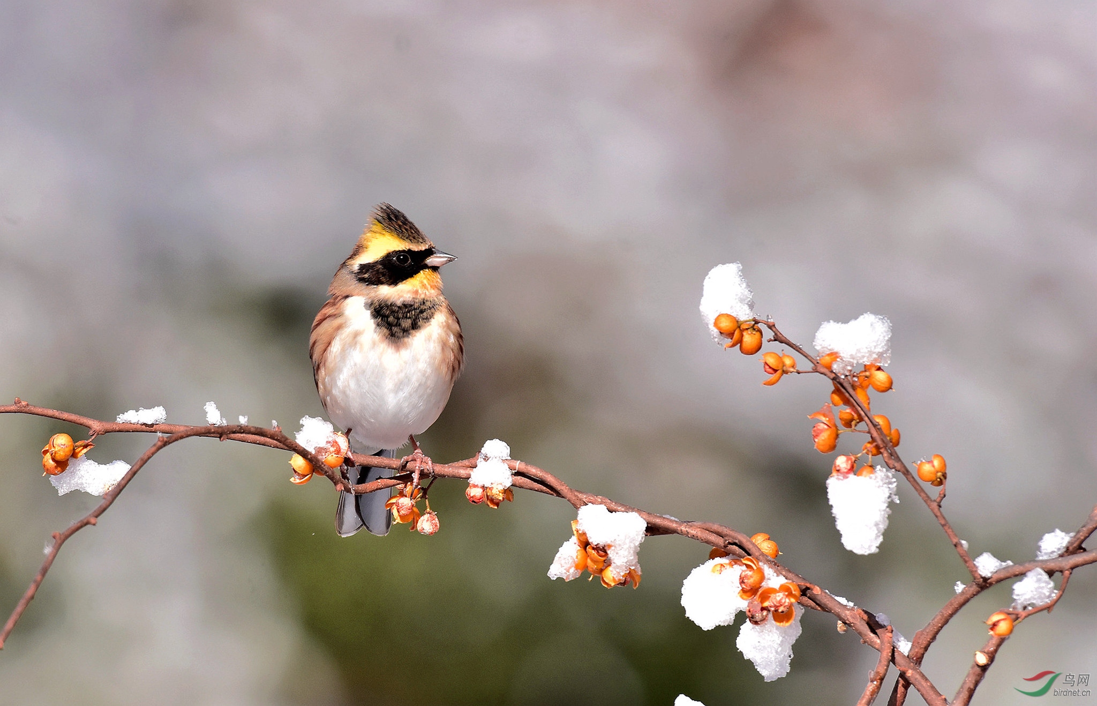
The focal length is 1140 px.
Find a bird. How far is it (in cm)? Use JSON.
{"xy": [384, 355], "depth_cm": 48.5}
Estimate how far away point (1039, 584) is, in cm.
29.2
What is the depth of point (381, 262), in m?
0.483
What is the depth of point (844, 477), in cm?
31.0
